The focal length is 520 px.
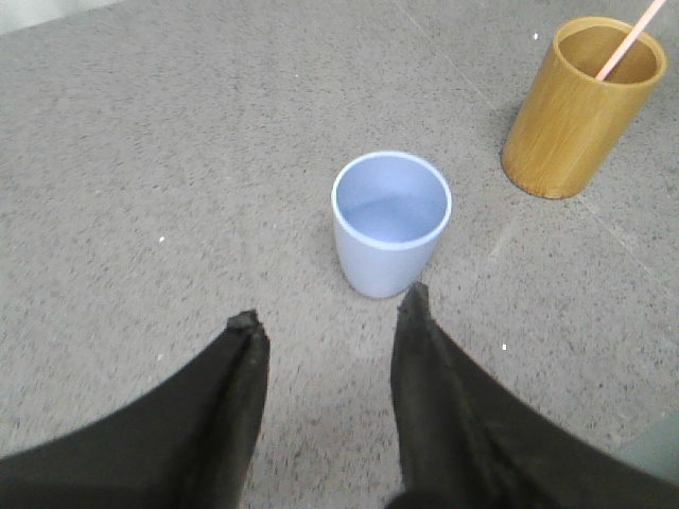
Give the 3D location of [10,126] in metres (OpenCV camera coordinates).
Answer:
(-0.316, -0.100, 0.502)

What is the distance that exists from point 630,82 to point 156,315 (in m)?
0.406

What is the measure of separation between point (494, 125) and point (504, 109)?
26 mm

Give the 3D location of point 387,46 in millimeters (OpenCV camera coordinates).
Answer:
(53, -205, 579)

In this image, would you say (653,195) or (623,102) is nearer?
(623,102)

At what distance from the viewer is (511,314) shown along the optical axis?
409 mm

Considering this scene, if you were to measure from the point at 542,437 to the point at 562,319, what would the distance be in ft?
1.207

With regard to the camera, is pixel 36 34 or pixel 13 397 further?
pixel 36 34

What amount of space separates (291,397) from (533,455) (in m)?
0.322

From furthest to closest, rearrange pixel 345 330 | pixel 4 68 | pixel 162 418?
pixel 4 68 > pixel 345 330 > pixel 162 418

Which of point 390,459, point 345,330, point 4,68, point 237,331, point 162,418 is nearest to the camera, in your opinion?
point 162,418

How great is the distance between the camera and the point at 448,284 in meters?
0.422

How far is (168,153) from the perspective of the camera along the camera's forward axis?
49.0 cm

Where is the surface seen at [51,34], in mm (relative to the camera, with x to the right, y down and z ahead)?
(-316, -215, 574)

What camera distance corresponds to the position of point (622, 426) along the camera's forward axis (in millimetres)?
366

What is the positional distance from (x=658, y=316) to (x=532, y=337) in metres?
0.105

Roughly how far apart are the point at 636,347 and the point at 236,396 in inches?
15.58

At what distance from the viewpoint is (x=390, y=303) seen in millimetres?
412

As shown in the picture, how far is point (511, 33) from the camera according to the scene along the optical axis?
59.4 centimetres

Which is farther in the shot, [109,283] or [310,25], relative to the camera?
[310,25]

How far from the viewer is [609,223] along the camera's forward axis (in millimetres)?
458

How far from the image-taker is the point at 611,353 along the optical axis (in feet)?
1.293

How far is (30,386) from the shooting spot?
0.371 m
